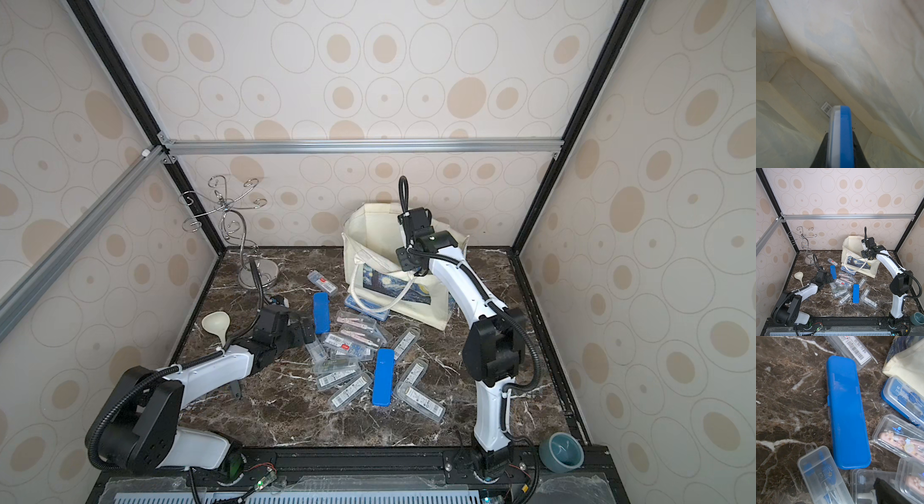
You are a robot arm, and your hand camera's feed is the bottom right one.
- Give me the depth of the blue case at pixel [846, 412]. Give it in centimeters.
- Roughly 17.4cm.
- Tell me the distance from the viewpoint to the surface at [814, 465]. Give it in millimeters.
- Close to 137mm.
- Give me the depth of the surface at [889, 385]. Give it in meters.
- Around 0.228m.
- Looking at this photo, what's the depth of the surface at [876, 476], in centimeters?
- Maybe 17.4cm.
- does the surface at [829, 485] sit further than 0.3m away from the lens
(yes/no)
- no
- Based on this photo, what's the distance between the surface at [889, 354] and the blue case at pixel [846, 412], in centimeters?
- About 16.8cm.
